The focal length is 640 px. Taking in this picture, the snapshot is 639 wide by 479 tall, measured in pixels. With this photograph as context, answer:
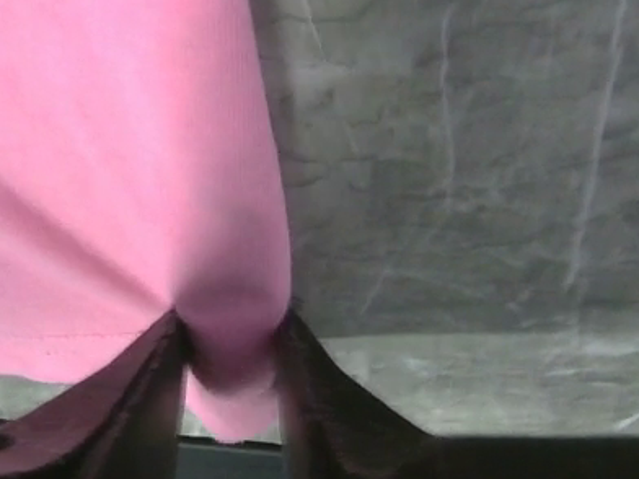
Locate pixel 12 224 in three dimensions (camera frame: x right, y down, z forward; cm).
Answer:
(-6.3, -0.3, 12.6)

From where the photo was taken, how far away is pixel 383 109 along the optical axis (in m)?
0.104

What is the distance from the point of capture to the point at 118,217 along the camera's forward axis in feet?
0.403

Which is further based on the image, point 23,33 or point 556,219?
point 556,219

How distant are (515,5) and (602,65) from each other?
16mm

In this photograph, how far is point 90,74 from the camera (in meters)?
0.099

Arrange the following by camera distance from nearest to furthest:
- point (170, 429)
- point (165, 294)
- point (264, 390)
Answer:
1. point (170, 429)
2. point (165, 294)
3. point (264, 390)

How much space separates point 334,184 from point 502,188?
29 millimetres

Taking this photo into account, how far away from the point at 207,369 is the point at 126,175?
56mm

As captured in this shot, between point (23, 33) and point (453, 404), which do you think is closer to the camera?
point (23, 33)

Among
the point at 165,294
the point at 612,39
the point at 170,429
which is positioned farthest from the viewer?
the point at 165,294

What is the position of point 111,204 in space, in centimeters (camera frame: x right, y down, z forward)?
(-4.0, -0.7, 12.0)

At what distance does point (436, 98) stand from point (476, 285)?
46 millimetres

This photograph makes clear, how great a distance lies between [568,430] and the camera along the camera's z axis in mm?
170

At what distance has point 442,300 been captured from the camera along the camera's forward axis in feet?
0.450

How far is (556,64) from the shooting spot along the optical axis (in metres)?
0.096

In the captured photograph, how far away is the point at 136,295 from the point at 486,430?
100 millimetres

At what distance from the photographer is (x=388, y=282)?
0.135 meters

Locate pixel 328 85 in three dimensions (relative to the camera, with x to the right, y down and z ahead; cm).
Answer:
(0.1, -2.4, 10.1)

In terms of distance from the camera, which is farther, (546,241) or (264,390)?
(264,390)

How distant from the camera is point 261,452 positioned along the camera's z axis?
20.0 centimetres

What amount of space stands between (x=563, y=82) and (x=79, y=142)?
0.079 m

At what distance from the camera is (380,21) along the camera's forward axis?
0.093 m
